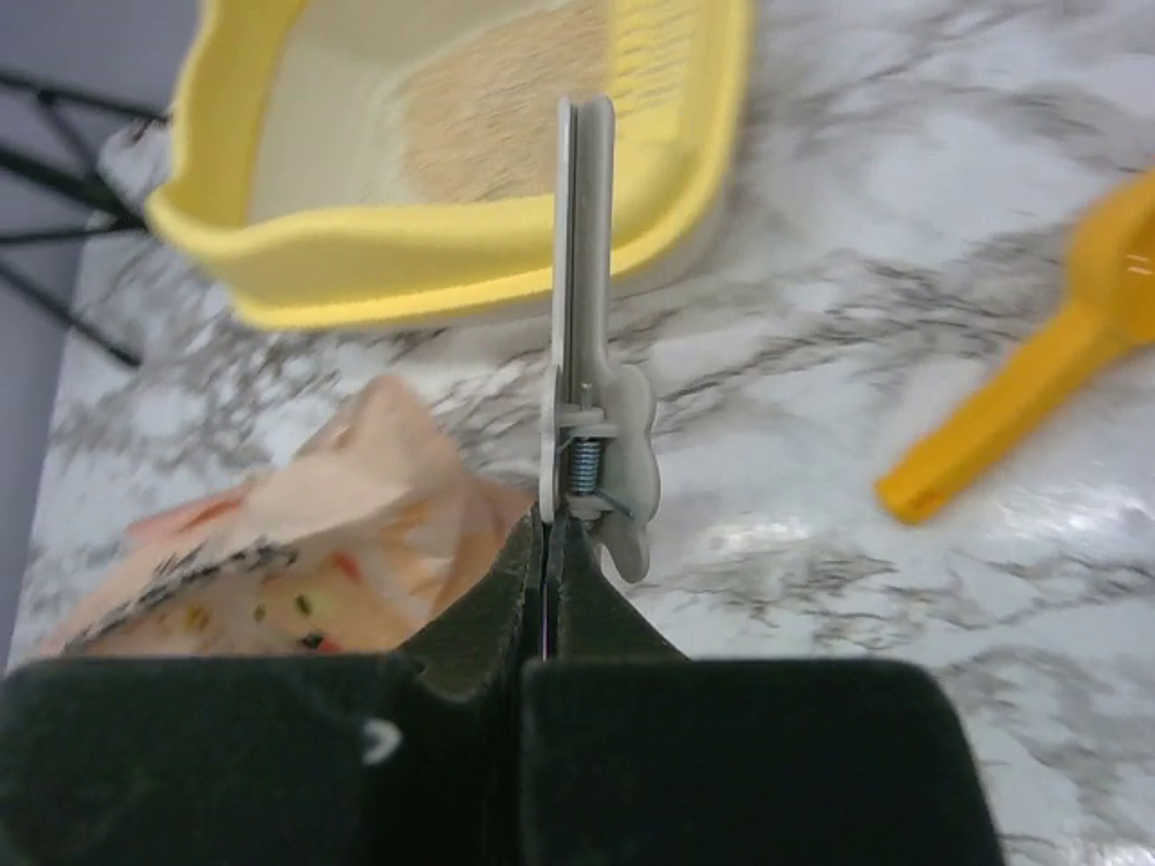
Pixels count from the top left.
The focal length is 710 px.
1. If the photo were rotated 90 degrees clockwise, which would be further left: the white-grey clip at (x=600, y=464) or the yellow scoop at (x=1105, y=320)?
the white-grey clip
2. Answer true or false: the yellow scoop at (x=1105, y=320) is to the right of the white-grey clip at (x=600, y=464).
true
3. If x increases rightward in the image, is the image x of the handle at (x=1076, y=343) minus the image x of the white-grey clip at (x=600, y=464) positive or negative?
positive
4. If the camera's view of one object were obstructed by the other after lining them up, which would be doing the obstructing, the handle at (x=1076, y=343) or the white-grey clip at (x=600, y=464)?
the white-grey clip
